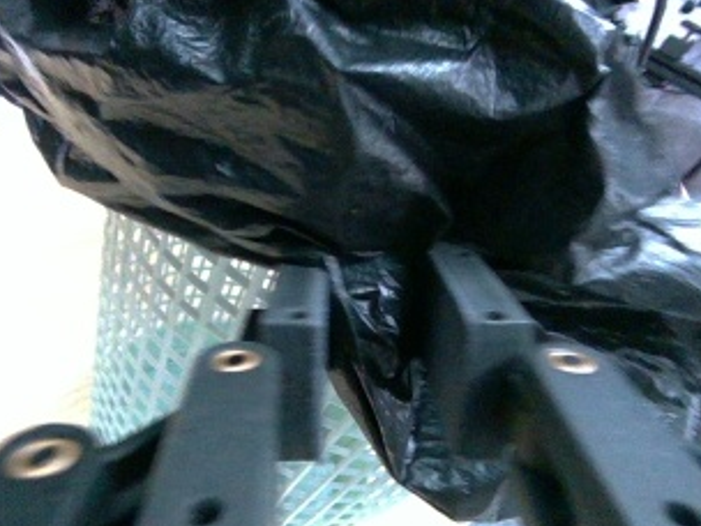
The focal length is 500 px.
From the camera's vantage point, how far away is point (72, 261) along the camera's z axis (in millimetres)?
414

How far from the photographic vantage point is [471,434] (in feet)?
0.279

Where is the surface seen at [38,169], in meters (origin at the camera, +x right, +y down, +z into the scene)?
(-0.319, -0.096, 0.491)

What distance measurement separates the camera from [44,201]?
1.498 ft

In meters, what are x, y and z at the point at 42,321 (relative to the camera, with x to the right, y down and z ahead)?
(-0.226, 0.043, 0.353)

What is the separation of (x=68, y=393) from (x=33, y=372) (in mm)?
27

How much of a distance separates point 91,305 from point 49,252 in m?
0.069

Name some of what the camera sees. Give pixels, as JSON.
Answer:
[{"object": "pale green mesh basket", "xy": [174, 301]}, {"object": "bag", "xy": [300, 128]}]

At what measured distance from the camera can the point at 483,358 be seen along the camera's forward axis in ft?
0.266

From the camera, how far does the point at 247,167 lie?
10.3 centimetres

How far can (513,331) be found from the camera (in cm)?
8.0

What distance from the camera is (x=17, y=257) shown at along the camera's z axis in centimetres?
39.0

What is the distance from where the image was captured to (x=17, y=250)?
39.5cm
